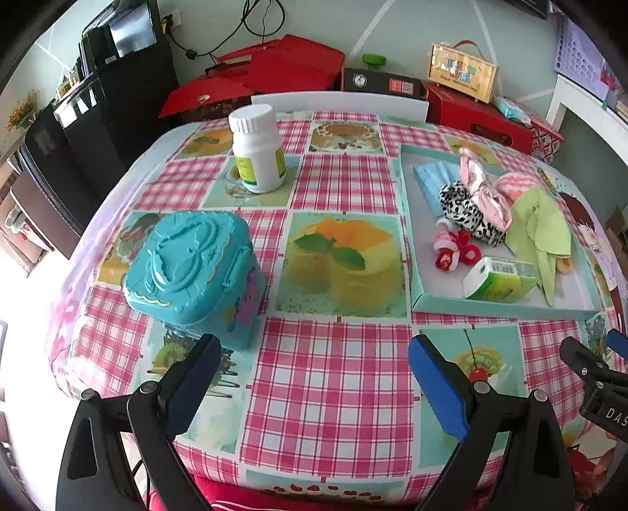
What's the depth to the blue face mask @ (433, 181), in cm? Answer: Roughly 25.0 cm
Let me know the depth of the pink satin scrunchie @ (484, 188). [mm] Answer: Roughly 178 mm
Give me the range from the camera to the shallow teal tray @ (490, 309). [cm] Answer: Roughly 16.3 cm
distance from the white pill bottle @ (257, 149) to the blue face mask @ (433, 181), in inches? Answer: Roughly 8.1 in
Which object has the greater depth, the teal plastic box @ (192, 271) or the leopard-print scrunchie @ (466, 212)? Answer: The leopard-print scrunchie
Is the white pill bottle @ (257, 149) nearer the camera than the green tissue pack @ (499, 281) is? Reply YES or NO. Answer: NO
